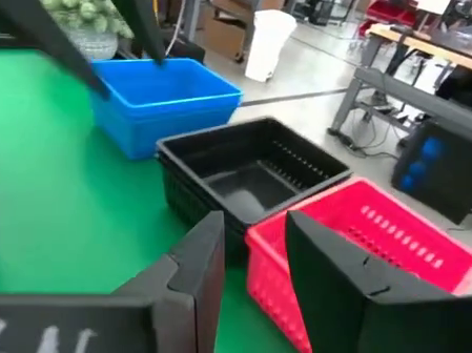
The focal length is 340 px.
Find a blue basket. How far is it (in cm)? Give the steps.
Pixel: (195, 100)
Edges: (94, 110), (236, 107)
Size in the image = √((236 - 94)² + (110 - 107)²) = 142 px
Real size ≈ 15.6 cm
Distance from the camera = focal length × real size / size in the image = 340 × 15.6 / 142 = 37.4 cm
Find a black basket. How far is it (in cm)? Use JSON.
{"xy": [244, 168], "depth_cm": 38.0}
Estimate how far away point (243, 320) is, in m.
0.24
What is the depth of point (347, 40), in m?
5.29
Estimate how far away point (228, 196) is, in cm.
33.7
